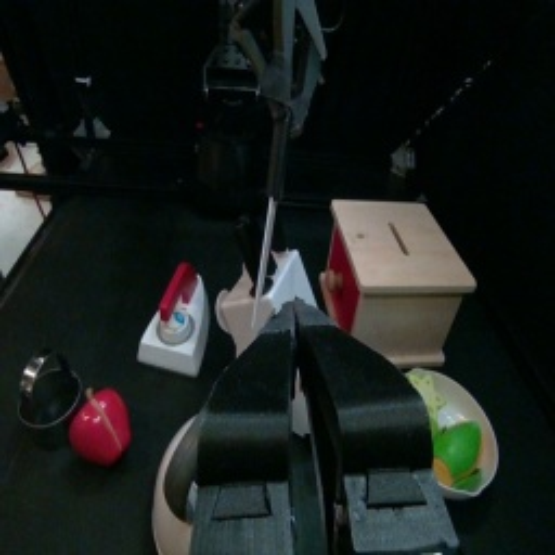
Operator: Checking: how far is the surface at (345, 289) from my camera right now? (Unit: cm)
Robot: Approx. 46.5 cm.
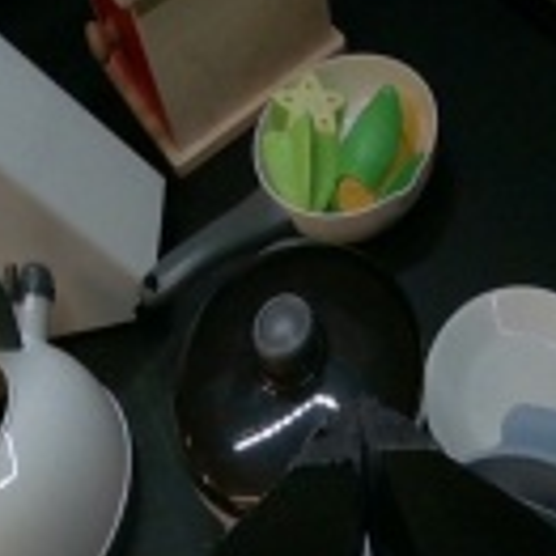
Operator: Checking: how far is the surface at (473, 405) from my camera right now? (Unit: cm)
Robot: Approx. 33.0 cm.
